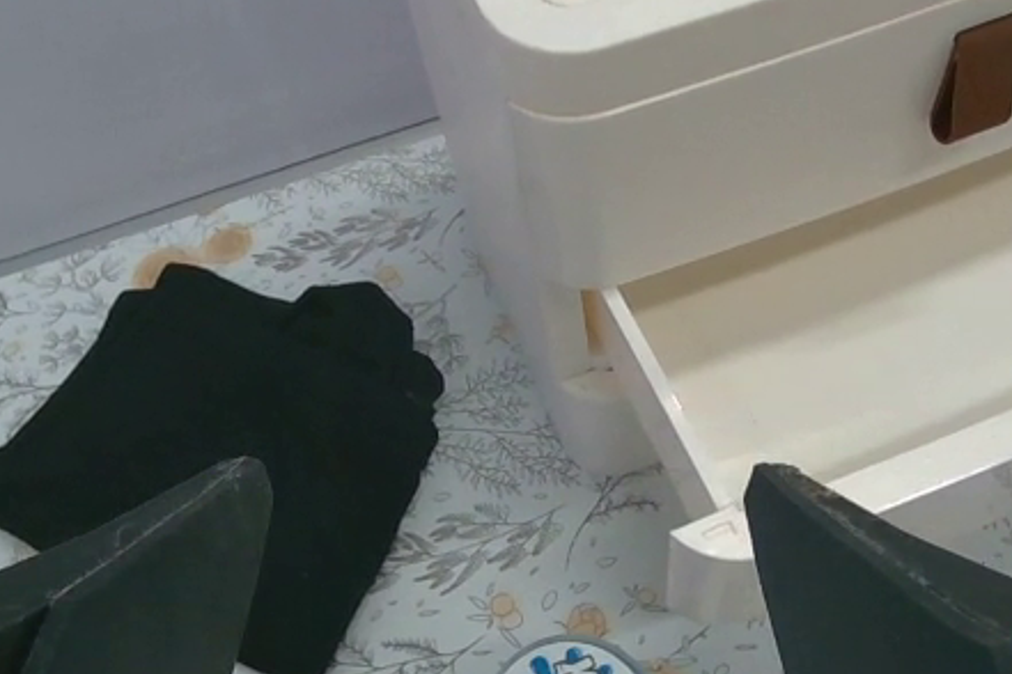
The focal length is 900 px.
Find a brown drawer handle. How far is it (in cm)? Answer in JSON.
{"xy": [978, 88], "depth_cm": 26.0}
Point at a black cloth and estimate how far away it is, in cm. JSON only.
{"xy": [203, 374], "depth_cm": 46.3}
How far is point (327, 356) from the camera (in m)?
0.440
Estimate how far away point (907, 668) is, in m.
0.091
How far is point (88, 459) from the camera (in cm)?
44.7
